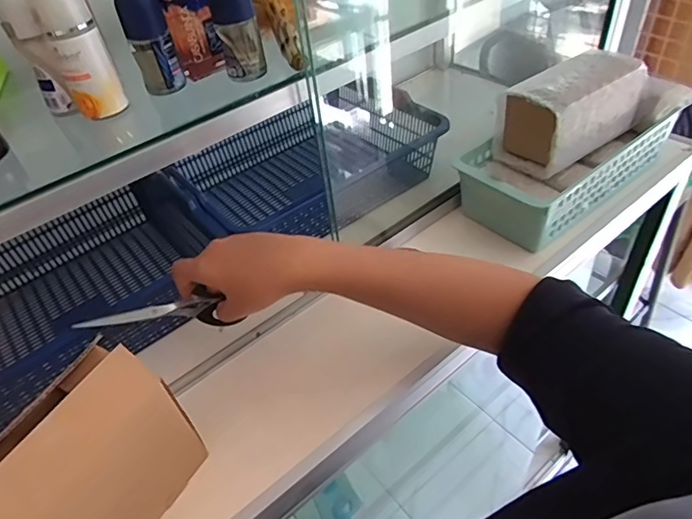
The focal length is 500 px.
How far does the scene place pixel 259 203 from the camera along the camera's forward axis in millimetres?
738

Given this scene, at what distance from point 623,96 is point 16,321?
79.5cm

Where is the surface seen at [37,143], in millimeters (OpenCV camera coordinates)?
(-356, -133, 571)

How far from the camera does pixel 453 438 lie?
1.44 meters

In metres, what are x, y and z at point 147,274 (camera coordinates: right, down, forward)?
(-0.258, 0.020, 0.648)

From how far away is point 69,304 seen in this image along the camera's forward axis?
623 mm

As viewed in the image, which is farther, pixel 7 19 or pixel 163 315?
pixel 163 315

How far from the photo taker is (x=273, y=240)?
0.43 m

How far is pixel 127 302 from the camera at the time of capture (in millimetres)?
618

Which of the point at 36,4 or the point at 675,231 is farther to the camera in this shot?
the point at 675,231

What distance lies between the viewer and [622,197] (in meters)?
0.68

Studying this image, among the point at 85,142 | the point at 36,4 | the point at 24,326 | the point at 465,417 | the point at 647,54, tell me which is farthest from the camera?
the point at 647,54

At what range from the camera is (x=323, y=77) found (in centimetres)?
134.0

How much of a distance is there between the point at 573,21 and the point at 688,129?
64.0 centimetres

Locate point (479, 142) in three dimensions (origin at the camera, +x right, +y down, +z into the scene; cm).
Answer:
(26.8, -23.5, 100.9)

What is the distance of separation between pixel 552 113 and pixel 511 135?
74mm

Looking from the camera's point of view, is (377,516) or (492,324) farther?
(377,516)

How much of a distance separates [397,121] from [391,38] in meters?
1.51

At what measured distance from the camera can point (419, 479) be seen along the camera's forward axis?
1.42 m

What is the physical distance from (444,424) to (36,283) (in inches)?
44.81

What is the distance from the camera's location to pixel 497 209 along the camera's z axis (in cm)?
60.1

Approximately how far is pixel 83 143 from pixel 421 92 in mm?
736

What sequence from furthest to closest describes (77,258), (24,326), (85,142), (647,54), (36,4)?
1. (647,54)
2. (77,258)
3. (24,326)
4. (85,142)
5. (36,4)
